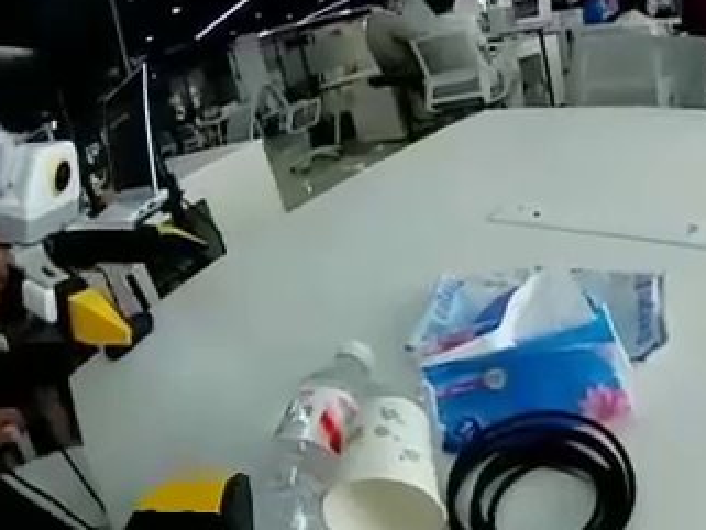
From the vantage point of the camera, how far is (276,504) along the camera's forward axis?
1.051 feet

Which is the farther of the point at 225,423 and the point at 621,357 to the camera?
the point at 225,423

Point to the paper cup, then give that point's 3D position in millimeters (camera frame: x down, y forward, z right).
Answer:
(385, 482), at (111, 224, 11)

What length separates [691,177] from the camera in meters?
0.519

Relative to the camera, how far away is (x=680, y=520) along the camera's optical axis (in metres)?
0.186

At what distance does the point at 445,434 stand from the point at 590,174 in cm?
50.3

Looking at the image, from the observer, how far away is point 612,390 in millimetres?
258

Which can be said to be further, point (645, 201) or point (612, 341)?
point (645, 201)

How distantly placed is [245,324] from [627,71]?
3.552 feet

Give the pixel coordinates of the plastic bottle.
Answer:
(304,447)

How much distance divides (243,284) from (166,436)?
29.3cm

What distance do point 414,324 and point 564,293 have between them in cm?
19.2

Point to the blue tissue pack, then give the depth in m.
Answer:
(528,361), 0.288 m

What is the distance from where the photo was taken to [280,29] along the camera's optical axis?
18.008 feet

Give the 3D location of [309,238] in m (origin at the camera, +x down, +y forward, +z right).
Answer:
(-0.042, 0.758, -0.072)

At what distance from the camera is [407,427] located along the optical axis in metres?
0.272

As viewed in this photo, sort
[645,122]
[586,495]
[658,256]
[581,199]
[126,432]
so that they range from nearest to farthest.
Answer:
[586,495], [658,256], [126,432], [581,199], [645,122]

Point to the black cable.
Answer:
[537, 493]

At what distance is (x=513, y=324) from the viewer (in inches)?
11.21

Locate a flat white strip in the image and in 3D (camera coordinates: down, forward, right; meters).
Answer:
[612,227], at (-0.045, 0.478, 0.296)

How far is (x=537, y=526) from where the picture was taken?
0.747 ft

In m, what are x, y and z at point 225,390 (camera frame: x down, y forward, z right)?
(0.128, 0.475, -0.142)
